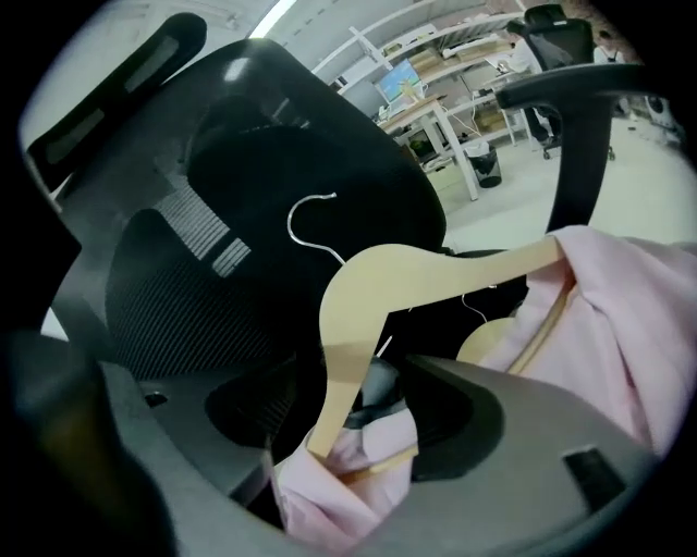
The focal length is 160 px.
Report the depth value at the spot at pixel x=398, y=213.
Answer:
163 millimeters
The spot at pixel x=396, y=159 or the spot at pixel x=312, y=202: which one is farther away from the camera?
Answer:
The spot at pixel x=396, y=159
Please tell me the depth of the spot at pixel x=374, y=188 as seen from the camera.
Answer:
152 millimeters
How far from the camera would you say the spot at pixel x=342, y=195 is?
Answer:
142 millimeters
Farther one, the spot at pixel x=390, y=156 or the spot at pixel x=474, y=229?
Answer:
The spot at pixel x=474, y=229
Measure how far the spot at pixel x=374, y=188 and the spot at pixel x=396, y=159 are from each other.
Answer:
53 millimeters
